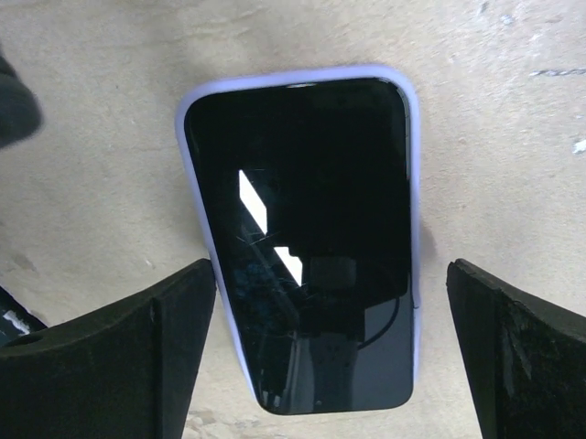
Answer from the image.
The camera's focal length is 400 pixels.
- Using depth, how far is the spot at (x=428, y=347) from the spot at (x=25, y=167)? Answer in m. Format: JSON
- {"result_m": 0.178}
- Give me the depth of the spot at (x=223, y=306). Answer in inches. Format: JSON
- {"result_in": 6.9}
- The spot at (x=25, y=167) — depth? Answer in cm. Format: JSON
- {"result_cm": 14.8}
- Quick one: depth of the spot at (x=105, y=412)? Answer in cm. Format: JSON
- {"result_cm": 8.1}
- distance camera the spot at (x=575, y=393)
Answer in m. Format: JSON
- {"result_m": 0.065}
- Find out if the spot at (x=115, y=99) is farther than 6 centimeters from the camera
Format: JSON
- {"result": true}
